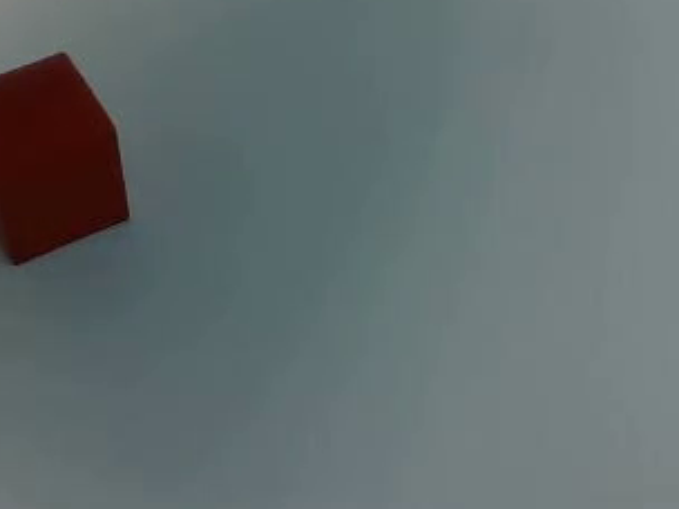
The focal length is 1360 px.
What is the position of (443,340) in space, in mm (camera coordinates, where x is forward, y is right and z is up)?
(484, 36, -30)

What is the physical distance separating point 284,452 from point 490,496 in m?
0.068

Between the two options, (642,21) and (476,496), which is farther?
(642,21)

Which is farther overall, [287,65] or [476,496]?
[287,65]

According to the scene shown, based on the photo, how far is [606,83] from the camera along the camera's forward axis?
574 mm

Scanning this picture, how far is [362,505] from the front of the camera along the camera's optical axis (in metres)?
0.439

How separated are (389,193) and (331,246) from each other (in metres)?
0.036

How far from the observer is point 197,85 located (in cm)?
57.1

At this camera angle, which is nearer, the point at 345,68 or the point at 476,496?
the point at 476,496

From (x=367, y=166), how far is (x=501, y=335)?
9.5 centimetres

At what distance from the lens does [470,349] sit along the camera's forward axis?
0.481 m

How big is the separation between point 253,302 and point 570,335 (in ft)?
0.368

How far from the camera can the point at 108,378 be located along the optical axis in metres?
0.469

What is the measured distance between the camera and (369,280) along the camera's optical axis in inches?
19.75

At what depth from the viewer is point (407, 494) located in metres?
0.442

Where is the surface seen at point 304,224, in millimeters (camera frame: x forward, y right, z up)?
(520, -13, 12)

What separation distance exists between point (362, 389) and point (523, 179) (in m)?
0.119

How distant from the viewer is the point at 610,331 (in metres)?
0.489

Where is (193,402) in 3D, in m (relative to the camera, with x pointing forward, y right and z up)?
(0.463, -0.050, -0.051)

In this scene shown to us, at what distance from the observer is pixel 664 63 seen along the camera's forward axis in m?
0.583

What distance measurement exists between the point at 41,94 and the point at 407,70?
16.8 centimetres
